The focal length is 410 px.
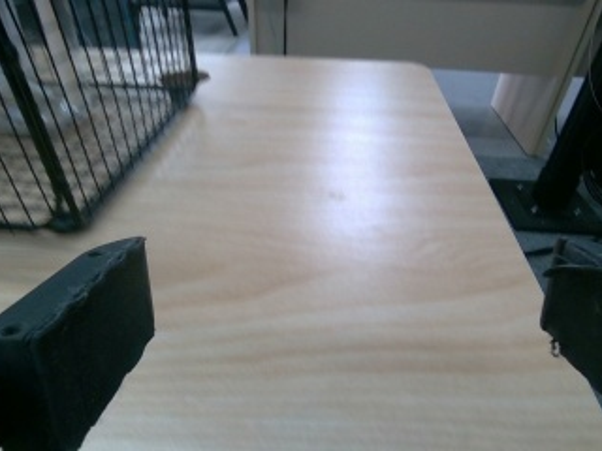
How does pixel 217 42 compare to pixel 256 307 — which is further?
pixel 217 42

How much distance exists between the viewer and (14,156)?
0.272 m

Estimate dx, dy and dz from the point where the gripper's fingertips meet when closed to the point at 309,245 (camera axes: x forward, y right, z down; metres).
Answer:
(0.096, -0.007, 0.004)

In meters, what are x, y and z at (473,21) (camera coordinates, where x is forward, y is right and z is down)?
(1.443, 0.618, -0.734)

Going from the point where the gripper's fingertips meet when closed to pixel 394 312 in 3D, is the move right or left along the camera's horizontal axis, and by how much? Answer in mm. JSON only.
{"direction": "right", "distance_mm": 28}

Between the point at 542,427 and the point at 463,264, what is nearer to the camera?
the point at 542,427

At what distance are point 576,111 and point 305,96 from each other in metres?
1.123

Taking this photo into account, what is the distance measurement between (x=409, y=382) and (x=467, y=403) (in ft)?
0.068

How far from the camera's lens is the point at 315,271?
7.61 inches

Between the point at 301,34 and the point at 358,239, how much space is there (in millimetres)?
1479

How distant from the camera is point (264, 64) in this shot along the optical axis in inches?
17.64

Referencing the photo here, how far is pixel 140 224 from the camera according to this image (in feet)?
0.726

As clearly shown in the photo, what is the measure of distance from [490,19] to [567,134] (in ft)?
1.773

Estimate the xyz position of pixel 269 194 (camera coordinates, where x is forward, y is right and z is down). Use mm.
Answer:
(245, -18, -18)

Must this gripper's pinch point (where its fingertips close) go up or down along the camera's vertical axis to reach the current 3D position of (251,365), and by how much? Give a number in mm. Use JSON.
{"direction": "down", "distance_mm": 46}

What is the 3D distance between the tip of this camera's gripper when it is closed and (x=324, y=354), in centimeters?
6.3

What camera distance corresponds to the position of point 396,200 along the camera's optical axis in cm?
24.0

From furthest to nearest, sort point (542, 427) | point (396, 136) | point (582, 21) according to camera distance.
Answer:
point (582, 21)
point (396, 136)
point (542, 427)

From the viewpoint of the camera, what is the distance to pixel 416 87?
39.4 cm

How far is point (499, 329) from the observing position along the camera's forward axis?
0.546 ft

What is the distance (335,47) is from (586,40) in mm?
905

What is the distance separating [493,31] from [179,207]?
1609mm

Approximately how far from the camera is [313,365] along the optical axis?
0.504ft

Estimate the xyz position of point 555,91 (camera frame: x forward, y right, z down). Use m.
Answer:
(1.540, 0.983, -0.519)

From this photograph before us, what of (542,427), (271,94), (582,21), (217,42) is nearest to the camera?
(542,427)

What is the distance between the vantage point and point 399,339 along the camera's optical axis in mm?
163
